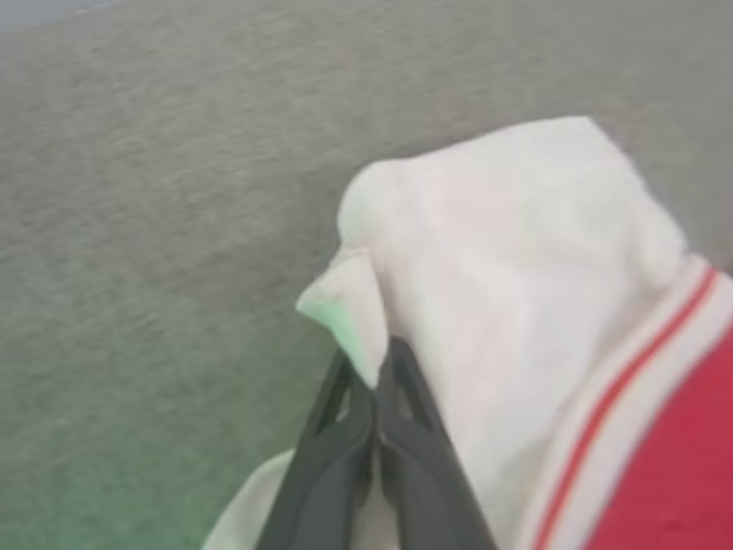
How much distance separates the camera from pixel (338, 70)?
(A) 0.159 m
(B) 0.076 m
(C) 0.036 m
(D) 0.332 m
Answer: A
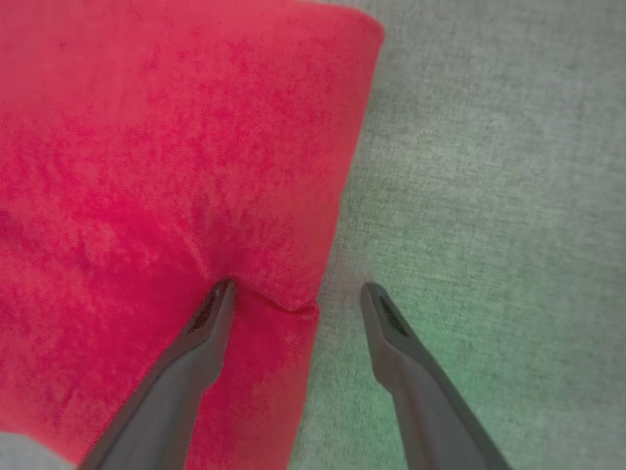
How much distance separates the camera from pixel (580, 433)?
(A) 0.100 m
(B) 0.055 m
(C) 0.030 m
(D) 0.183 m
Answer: A
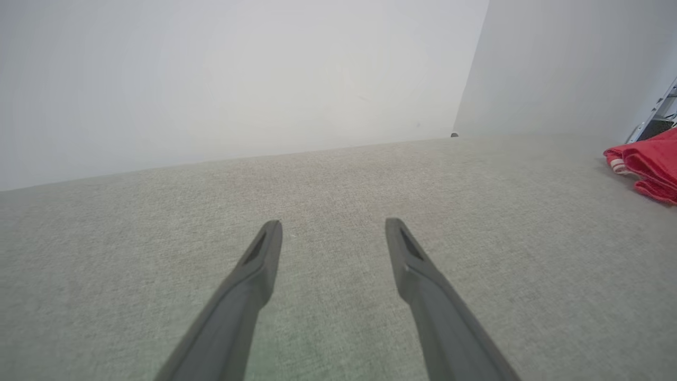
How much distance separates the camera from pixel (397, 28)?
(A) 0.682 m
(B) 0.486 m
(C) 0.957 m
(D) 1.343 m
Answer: B
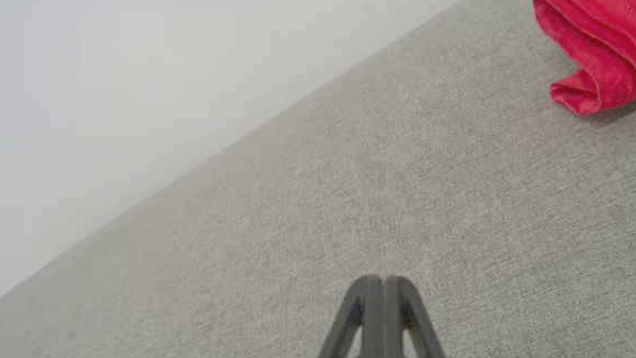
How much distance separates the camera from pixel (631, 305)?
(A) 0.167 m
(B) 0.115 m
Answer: A
